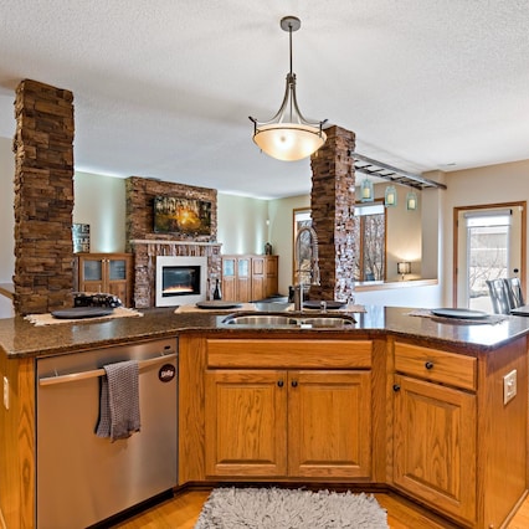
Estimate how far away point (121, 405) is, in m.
1.74
